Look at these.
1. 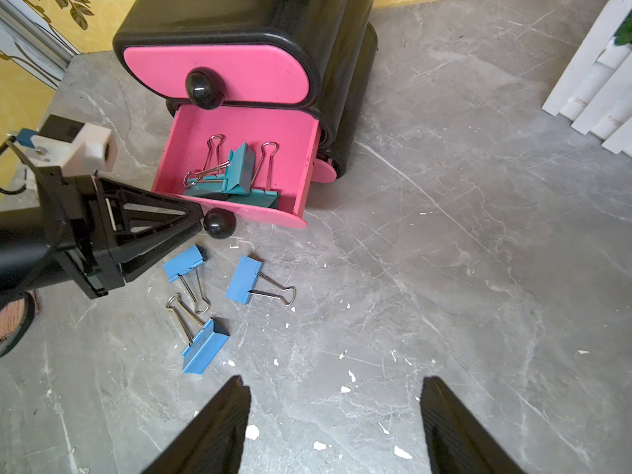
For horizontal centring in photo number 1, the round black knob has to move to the right.
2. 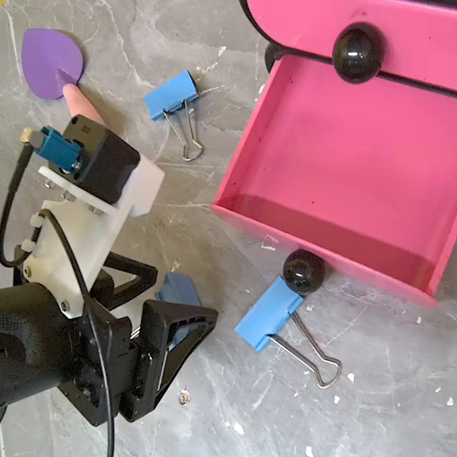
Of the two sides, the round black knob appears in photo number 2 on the right.
